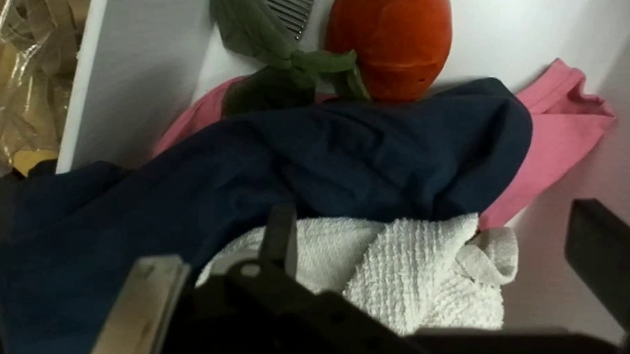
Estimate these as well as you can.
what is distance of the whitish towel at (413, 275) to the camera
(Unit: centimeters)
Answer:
Roughly 26.1 cm.
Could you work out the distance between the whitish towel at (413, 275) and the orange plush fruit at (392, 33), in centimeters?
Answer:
The distance is about 13.2 cm.
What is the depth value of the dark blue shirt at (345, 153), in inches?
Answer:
I'd estimate 11.3 in.
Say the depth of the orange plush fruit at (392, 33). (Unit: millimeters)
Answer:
271 mm, roughly.
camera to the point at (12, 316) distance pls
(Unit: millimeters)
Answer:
Roughly 264 mm.
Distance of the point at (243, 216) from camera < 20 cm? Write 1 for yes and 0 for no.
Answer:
0
